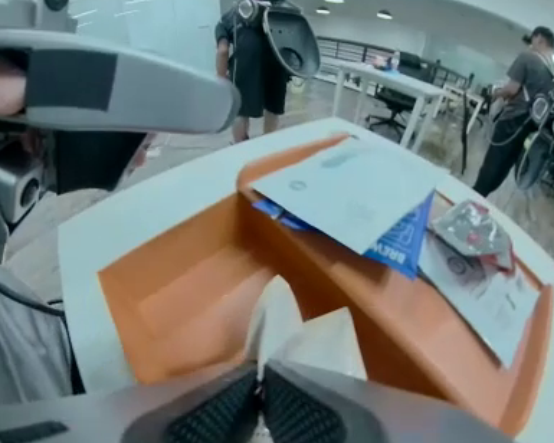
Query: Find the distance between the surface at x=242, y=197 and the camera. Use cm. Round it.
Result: 17
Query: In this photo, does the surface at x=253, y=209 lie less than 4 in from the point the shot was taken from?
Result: No.
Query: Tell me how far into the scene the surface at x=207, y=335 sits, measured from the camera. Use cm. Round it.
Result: 14
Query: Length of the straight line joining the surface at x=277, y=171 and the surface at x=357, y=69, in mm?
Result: 2021
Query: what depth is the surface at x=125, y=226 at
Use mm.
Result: 225
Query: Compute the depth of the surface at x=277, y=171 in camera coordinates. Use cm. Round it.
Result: 18
